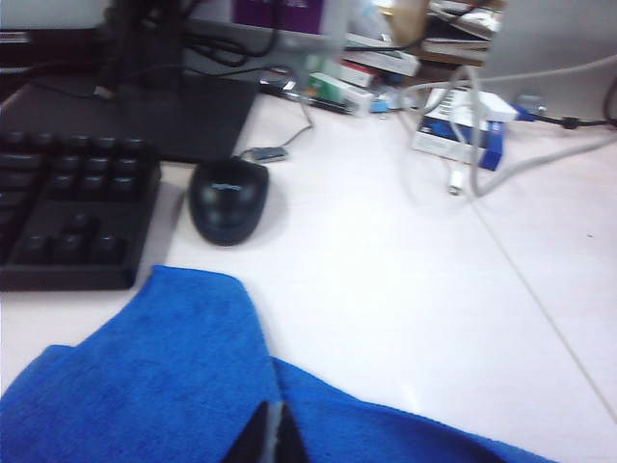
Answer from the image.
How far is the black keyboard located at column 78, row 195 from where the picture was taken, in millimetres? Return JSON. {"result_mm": 295}
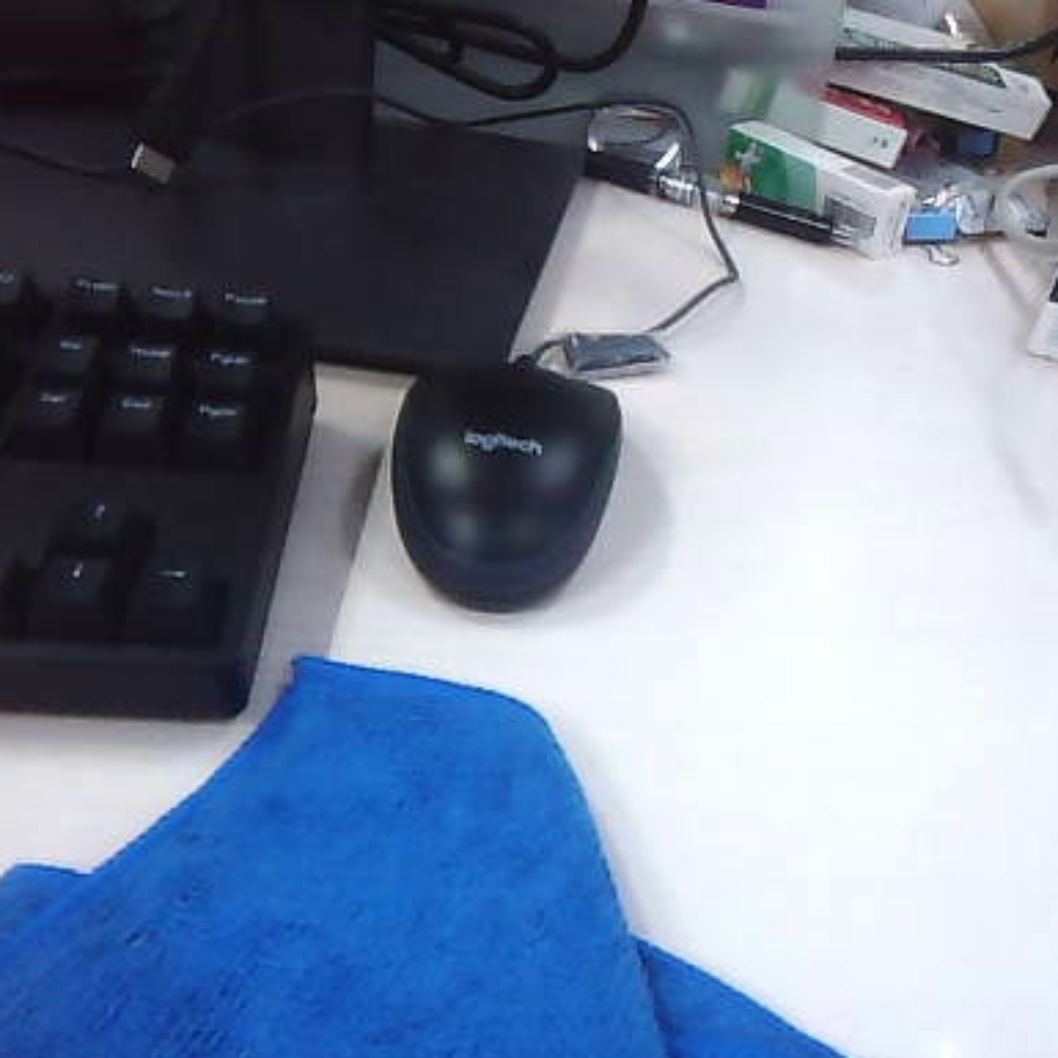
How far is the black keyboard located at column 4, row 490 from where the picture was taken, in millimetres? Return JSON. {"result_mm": 288}
